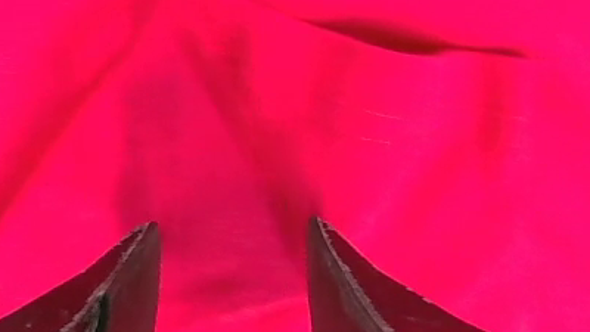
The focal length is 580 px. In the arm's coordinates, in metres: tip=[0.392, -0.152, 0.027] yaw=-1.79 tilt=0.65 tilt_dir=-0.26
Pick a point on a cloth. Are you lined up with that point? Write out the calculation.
Cloth: pixel (49, 31)
Where the gripper would land if lowered straight down: (229, 228)
Offset right in the picture ≈ -0.043 m
Offset up in the picture ≈ 0.052 m
Picture right, in the arm's axes = (cos(yaw), sin(yaw)) = (cos(-1.79), sin(-1.79)) = (-0.217, -0.976)
Picture up, in the arm's axes = (-sin(yaw), cos(yaw)) = (0.976, -0.217)
Move = offset right * picture right + offset up * picture up = -0.043 * (-0.217, -0.976) + 0.052 * (0.976, -0.217) = (0.060, 0.031) m
New position = tip + move = (0.392, -0.152) + (0.060, 0.031) = (0.452, -0.121) m
Length of the move = sqrt(0.060^2 + 0.031^2) = 0.068 m
Lined up (within 0.02 m)? 0.068 >= 0.02, so no
